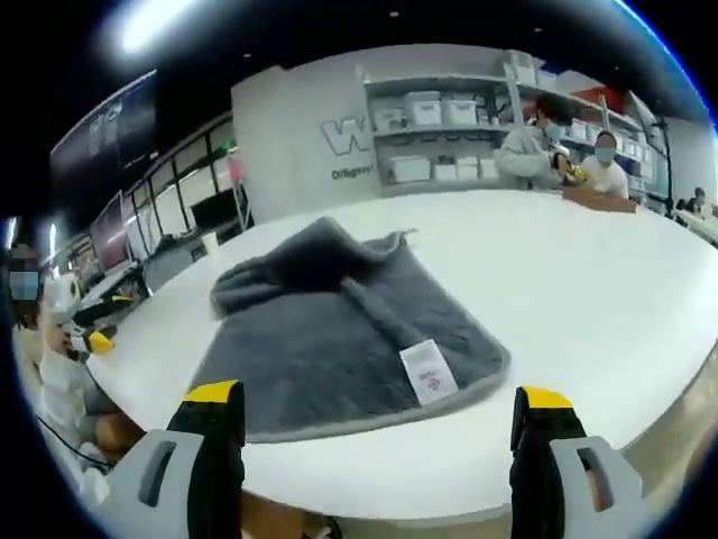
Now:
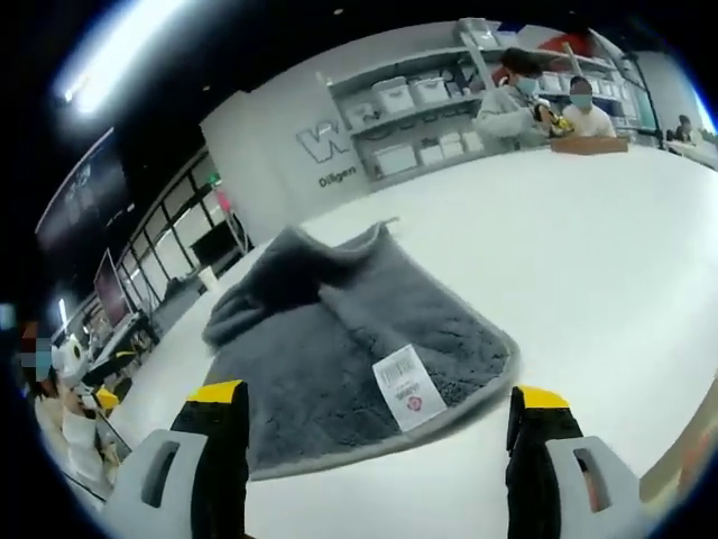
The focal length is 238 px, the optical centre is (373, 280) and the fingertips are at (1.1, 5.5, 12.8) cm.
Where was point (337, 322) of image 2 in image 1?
[360, 312]
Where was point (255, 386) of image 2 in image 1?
[274, 358]
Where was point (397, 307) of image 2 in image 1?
[415, 309]
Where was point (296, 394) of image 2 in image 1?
[320, 368]
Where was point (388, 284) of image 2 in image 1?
[407, 289]
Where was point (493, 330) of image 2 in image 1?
[492, 340]
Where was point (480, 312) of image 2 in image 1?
[482, 326]
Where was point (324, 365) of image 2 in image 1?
[348, 346]
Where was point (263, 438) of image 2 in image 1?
[286, 404]
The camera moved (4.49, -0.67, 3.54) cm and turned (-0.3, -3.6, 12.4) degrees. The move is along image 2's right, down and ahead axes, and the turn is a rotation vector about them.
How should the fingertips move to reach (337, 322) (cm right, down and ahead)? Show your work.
Same point in image 1: (360, 312)
Lens distortion: small
Without the rotation = (360, 312) rotated by (0.3, 3.6, -12.4) degrees = (382, 311)
Shift in x = 382 - 337 = 45 px
Pixels from centre = 382 - 373 = 9 px
Depth = (focal length * move right - pixels from centre * move ahead) / shift = (238 * 4.49 - 9 * 3.54) / 45 = (1068.62 - 31.86) / 45 = 1036.76 / 45 = 23.0 cm
Right of the camera: about -3.6 cm
Down from the camera: about 4.2 cm
Offset = (right, down, depth) - fingertips = (-3.6, 4.2, 23.0) - (1.1, 5.5, 12.8) = (-4.7, -1.3, 10.2) cm
Would closing now pinch that exact spot? no
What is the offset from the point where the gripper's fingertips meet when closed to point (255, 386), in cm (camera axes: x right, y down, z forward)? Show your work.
Same point in image 1: (274, 358)
Lens distortion: too large to triangulate
Depth by eye: about 19.0 cm
Right of the camera: about -11.2 cm
Down from the camera: about 10.1 cm
Offset = (right, down, depth) - fingertips = (-11.2, 10.1, 19.0) - (1.1, 5.5, 12.8) = (-12.3, 4.6, 6.2) cm
Would closing now pinch that exact spot? no
